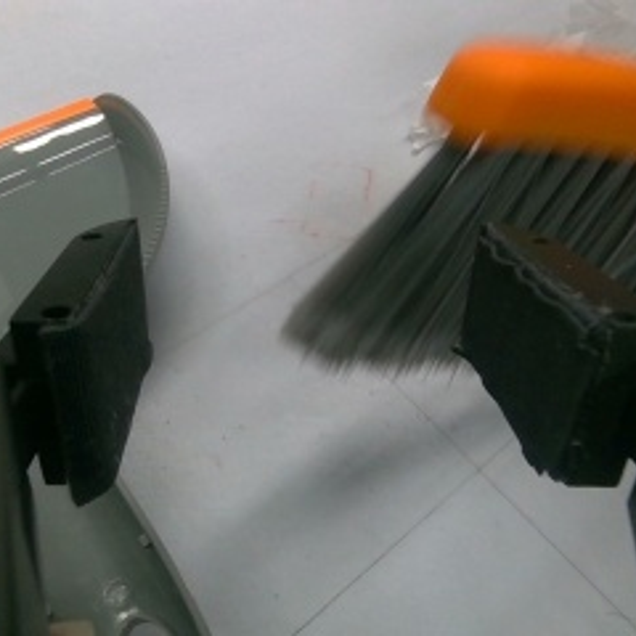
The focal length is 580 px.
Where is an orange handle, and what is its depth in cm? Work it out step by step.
Location: (523, 96)
Edges: (614, 151), (628, 60)
Apparent size = sqrt((628 - 614)^2 + (151 - 60)^2) = 92 px
True size: about 1.7 cm
Depth = focal length * true size / apparent size = 580 * 1.7 / 92 = 10.7 cm
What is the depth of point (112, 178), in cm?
23.9
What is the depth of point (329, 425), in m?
0.179
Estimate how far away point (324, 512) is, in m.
0.164
